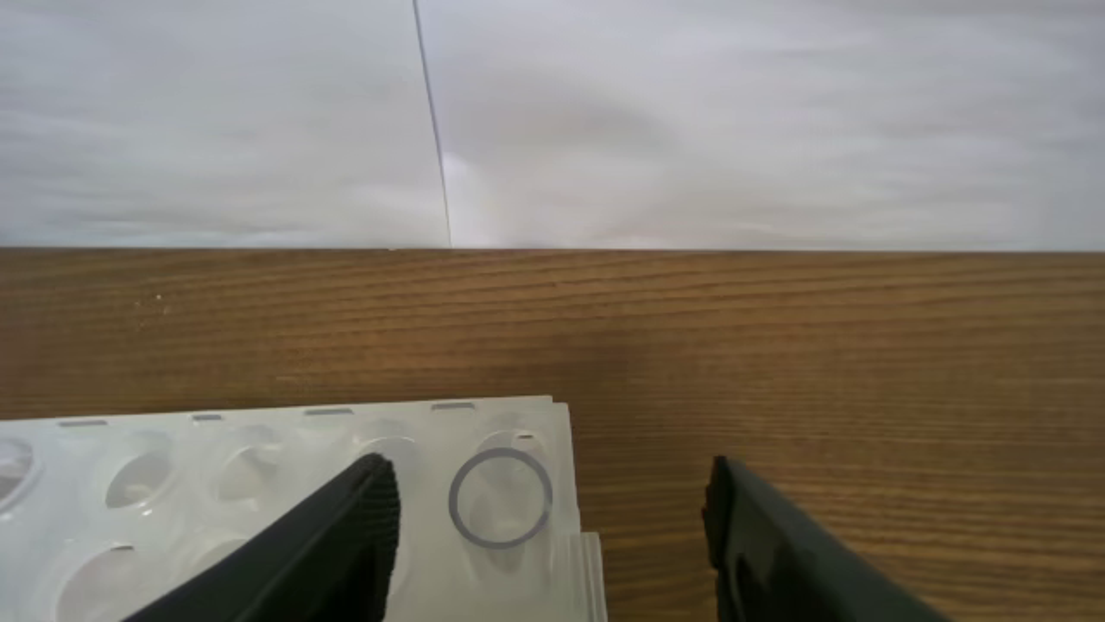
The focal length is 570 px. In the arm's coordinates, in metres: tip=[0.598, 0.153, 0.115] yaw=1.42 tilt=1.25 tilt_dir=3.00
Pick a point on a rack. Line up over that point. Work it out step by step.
Rack: at (209, 517)
Going straight down, the gripper lands at: (550, 565)
Offset right in the picture ≈ -0.080 m
Offset up in the picture ≈ 0.008 m
Picture right, in the arm's axes = (cos(yaw), sin(yaw)) = (cos(1.42), sin(1.42)) = (0.150, 0.989)
Picture up, in the arm's axes = (-sin(yaw), cos(yaw)) = (-0.989, 0.150)
Move = offset right × picture right + offset up × picture up = -0.080 × (0.150, 0.989) + 0.008 × (-0.989, 0.150) = (-0.020, -0.078) m
New position = tip + move = (0.598, 0.153) + (-0.020, -0.078) = (0.578, 0.075) m
Length of the move = √((-0.020)² + (-0.078)²) = 0.081 m
Lined up before the move (within 0.02 m)? 0.081 ≥ 0.02, so no
